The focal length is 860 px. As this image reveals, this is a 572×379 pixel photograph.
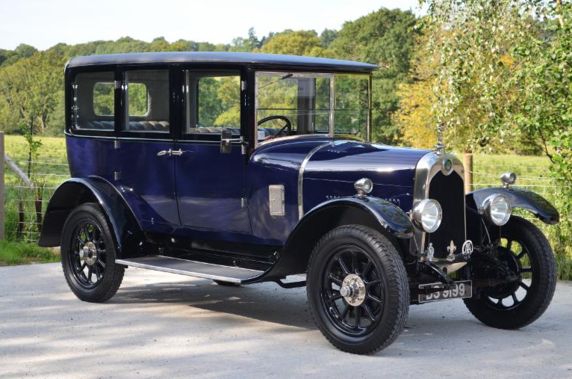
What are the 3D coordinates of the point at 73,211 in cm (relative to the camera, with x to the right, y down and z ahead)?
(-188, 20, 760)

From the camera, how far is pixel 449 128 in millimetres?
12841

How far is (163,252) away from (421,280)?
7.91ft

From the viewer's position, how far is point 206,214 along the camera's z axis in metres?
6.96

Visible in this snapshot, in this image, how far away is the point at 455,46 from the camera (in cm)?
1206

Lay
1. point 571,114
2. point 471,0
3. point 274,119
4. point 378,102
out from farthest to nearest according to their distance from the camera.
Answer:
point 378,102 → point 471,0 → point 571,114 → point 274,119

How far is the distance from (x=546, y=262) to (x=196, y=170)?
2.79 meters

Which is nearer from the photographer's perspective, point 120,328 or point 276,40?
point 120,328

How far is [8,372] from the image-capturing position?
16.9 feet

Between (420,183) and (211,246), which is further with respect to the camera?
(211,246)

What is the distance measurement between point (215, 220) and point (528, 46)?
5.60 meters

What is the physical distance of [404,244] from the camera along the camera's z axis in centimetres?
596

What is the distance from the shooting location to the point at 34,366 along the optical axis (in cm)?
531

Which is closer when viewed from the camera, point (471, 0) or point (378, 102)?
point (471, 0)

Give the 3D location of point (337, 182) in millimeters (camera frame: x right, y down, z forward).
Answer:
(369, -54, 6188)

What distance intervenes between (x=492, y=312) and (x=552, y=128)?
12.7ft

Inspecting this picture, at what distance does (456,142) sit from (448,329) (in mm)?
26483

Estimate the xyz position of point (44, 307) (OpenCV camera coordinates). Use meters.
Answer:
(-2.02, 0.99, 7.19)

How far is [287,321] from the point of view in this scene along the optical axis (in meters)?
6.75

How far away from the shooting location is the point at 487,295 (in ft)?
21.9

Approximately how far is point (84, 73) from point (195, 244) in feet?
6.54

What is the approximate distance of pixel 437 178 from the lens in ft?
19.9

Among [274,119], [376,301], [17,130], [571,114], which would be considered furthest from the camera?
[17,130]
